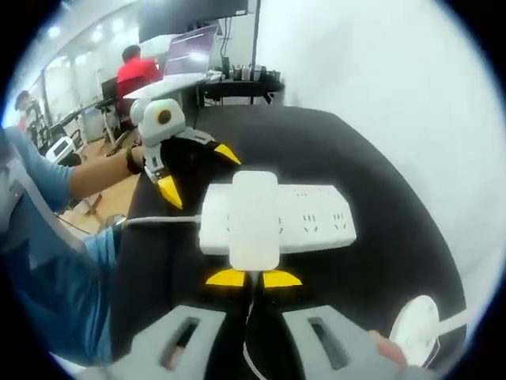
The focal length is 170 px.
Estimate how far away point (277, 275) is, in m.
0.097
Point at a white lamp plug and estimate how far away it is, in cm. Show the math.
Pixel: (254, 219)
Edge pixels: (253, 171), (253, 271)
Size in pixels = 271 − 171 = 100 px
True size ≈ 6.8 cm
Distance from the camera = focal length × true size / size in pixels = 170 × 6.8 / 100 = 11.6 cm
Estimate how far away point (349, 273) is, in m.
0.176
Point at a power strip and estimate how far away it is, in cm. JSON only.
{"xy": [316, 218], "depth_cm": 20.1}
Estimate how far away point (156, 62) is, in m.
1.051
